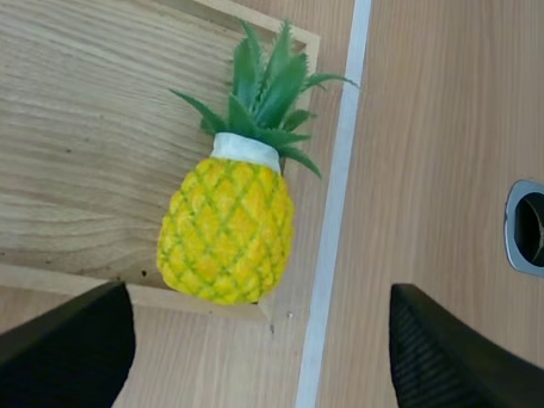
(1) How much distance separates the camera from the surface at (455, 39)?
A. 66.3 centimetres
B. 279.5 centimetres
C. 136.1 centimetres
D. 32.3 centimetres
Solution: D. 32.3 centimetres
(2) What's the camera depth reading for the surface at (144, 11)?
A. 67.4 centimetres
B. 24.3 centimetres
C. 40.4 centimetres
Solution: B. 24.3 centimetres
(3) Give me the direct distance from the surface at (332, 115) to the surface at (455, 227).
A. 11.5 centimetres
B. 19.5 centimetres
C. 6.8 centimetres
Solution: A. 11.5 centimetres
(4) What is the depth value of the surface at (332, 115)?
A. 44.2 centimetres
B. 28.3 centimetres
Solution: B. 28.3 centimetres
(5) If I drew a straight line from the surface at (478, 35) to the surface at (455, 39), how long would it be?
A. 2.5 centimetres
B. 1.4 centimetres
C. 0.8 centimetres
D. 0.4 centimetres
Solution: A. 2.5 centimetres
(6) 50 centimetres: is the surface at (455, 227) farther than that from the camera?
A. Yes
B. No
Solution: B. No
